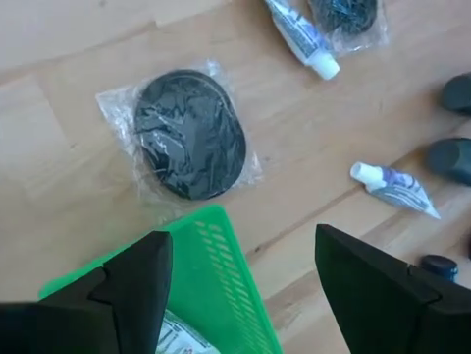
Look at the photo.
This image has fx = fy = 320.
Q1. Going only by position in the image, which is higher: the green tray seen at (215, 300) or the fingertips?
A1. the fingertips

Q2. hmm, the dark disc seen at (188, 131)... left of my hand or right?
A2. left

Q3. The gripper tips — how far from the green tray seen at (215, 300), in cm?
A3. 16.7

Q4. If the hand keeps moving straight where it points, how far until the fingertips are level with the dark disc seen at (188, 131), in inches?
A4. 5.5

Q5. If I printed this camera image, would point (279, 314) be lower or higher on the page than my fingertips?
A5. lower

